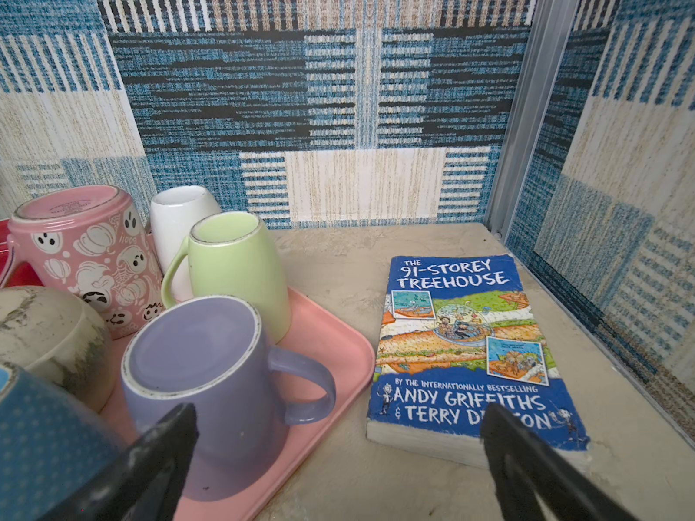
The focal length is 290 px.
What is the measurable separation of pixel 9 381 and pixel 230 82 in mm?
400

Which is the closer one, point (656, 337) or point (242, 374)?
point (242, 374)

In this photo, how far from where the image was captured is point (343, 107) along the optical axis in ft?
1.401

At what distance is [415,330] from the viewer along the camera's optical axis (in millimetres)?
258

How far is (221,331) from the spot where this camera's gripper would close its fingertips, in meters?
0.107

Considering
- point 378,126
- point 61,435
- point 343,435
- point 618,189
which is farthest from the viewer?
point 378,126

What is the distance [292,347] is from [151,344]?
0.130 m

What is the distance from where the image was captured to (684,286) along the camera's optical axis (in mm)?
260

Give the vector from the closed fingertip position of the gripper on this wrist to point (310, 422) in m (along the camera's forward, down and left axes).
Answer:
(0.108, 0.056, 0.022)

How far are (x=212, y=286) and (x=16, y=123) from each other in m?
0.460

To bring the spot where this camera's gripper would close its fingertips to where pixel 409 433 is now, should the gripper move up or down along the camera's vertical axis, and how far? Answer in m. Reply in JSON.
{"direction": "down", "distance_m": 0.056}

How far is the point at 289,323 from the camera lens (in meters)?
0.290

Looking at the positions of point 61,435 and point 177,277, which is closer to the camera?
point 61,435

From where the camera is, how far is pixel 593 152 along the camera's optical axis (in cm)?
34.0

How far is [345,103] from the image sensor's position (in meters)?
0.425

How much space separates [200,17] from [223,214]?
0.285 m

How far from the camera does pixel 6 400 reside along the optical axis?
0.361 feet

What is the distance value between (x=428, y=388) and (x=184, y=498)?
0.565 ft

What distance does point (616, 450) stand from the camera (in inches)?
8.17

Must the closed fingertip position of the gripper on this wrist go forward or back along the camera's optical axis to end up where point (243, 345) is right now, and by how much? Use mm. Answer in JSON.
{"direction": "forward", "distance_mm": 69}

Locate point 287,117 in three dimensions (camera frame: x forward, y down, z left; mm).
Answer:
(429, -198, 89)

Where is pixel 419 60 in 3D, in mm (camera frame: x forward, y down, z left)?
(404, -259, -99)

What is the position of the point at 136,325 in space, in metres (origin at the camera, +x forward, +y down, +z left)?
(0.284, 0.060, 0.208)

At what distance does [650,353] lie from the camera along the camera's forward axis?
0.954ft

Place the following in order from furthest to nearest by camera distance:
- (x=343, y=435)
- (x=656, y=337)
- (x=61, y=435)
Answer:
(x=656, y=337) > (x=343, y=435) > (x=61, y=435)

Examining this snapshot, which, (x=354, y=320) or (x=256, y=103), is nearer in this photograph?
(x=354, y=320)

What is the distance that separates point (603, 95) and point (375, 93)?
0.869 feet
